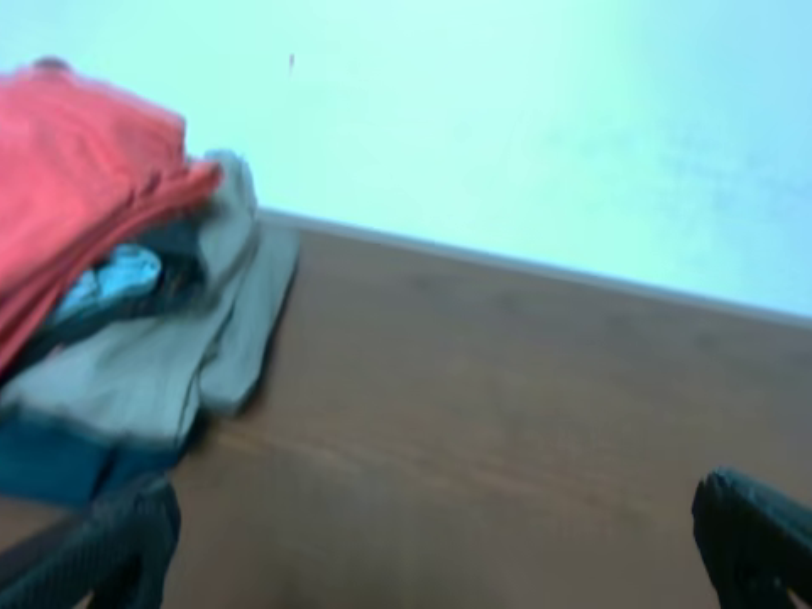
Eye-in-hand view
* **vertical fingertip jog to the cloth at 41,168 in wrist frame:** 0.8 centimeters up
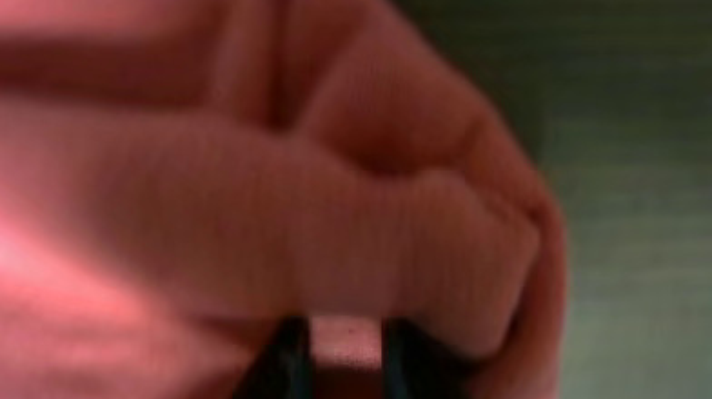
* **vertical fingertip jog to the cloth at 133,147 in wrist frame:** 3.1 centimeters up
